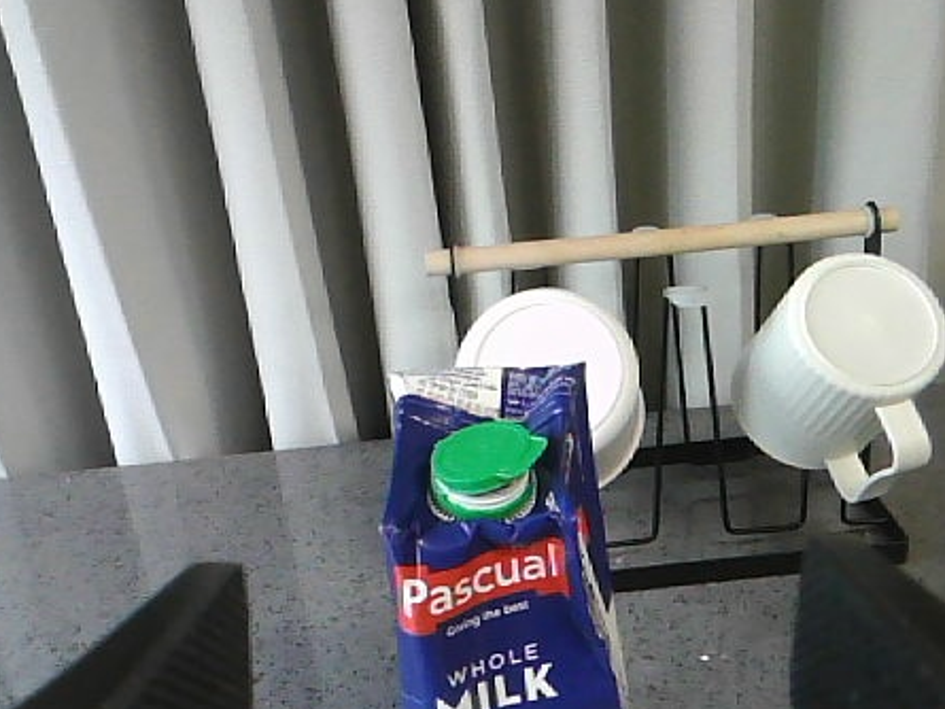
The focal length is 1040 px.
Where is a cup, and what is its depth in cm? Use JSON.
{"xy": [833, 368], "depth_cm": 46.4}
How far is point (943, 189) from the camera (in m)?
0.704
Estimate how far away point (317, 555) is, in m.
0.594
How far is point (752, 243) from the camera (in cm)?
53.2
